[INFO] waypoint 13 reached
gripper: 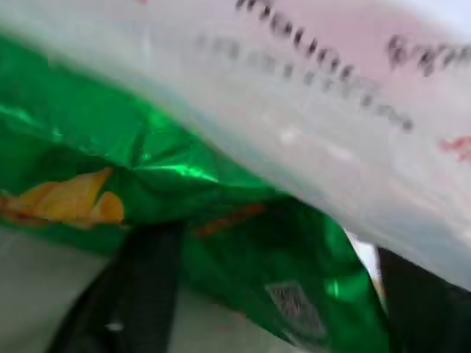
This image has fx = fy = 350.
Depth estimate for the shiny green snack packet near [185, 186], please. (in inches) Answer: Approximately 2.8 inches.
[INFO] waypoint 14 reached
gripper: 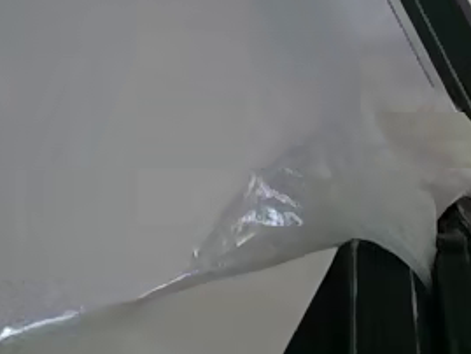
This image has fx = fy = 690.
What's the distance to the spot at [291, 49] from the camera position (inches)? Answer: Roughly 34.9 inches.
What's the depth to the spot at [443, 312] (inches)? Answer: It's roughly 2.8 inches from the lens.
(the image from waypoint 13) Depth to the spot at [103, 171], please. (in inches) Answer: Approximately 2.7 inches.
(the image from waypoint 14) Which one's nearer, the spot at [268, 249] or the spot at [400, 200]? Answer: Should be the spot at [400, 200].
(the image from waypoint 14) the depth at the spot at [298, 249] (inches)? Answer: I'd say 4.4 inches.
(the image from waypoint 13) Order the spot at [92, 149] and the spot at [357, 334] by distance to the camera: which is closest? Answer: Closer: the spot at [92, 149]
